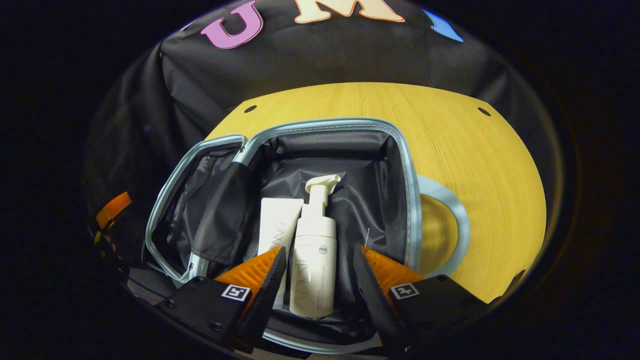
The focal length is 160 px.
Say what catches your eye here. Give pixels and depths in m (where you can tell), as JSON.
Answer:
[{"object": "yellow table", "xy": [475, 165]}, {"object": "suitcase", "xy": [411, 200], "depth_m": 0.136}, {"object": "white tube", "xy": [277, 225], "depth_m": 0.183}, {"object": "white pump bottle", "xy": [316, 240], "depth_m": 0.148}]

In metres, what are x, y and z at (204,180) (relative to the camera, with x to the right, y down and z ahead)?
(-0.278, -0.012, 0.313)

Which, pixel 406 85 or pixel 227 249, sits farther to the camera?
pixel 406 85

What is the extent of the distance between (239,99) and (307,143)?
624 mm

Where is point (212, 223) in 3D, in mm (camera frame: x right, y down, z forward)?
(-141, 58, 169)

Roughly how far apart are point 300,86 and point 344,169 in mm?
522

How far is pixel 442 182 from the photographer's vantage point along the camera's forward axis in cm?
20.5

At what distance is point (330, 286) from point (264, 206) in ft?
0.46

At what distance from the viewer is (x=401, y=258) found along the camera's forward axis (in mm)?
118

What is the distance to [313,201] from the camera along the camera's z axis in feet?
0.61

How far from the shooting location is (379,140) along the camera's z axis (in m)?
0.21

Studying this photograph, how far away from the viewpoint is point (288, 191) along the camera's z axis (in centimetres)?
23.9

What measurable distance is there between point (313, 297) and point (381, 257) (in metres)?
0.07

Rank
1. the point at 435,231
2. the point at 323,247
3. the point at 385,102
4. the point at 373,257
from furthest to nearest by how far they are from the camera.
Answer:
the point at 385,102 → the point at 435,231 → the point at 323,247 → the point at 373,257

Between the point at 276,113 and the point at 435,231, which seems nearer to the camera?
the point at 435,231

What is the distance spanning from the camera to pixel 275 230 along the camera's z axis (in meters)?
0.18

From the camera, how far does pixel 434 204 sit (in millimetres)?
191

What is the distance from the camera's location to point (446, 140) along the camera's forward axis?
0.25 meters
